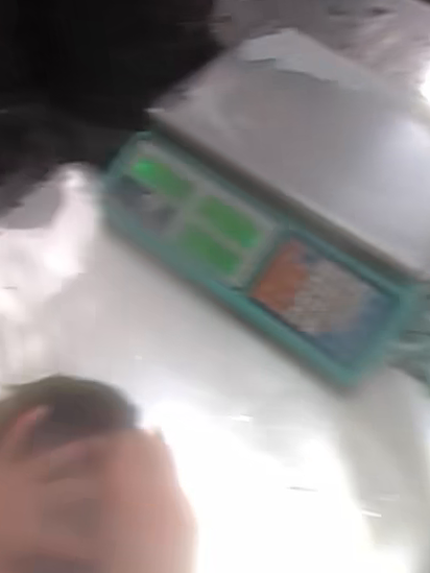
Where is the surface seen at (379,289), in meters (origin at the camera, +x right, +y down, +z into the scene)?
(0.147, 0.001, 0.583)

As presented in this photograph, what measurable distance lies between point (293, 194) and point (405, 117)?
0.563ft

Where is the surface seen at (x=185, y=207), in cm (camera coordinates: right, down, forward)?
(-3.0, -8.0, 63.1)

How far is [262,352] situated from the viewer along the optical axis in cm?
60.5

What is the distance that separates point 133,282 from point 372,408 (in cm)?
25.2

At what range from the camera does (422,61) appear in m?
0.902

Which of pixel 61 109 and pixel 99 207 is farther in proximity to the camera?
pixel 61 109

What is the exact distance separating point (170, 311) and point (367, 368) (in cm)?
19.0

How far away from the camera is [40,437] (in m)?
0.498

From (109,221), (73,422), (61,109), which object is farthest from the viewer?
(61,109)

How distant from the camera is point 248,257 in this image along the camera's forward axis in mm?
609

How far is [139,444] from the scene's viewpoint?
19.19 inches

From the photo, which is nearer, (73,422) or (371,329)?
(73,422)

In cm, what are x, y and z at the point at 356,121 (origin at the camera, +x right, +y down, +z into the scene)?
(15.1, -17.8, 68.0)

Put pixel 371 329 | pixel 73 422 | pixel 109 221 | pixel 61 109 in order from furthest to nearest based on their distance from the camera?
pixel 61 109, pixel 109 221, pixel 371 329, pixel 73 422

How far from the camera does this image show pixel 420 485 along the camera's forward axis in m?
0.554

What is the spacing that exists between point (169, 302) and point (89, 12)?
328 millimetres

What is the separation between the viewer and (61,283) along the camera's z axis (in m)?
0.648

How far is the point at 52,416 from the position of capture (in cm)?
50.8

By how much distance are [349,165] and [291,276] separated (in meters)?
0.140

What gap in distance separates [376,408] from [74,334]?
290mm

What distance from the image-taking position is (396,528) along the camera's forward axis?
0.541m

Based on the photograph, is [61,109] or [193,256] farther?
[61,109]
